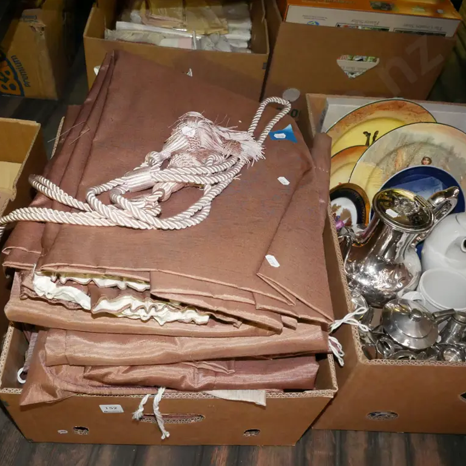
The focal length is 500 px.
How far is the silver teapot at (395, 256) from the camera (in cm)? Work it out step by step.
Opposite edges: (436, 192), (381, 307)
Physical span ≈ 21.8 cm
Span in the image = √((436 − 381)² + (307 − 192)²) = 127 px
Depth = focal length × physical span / span in the image = 500 × 21.8 / 127 = 85.8 cm
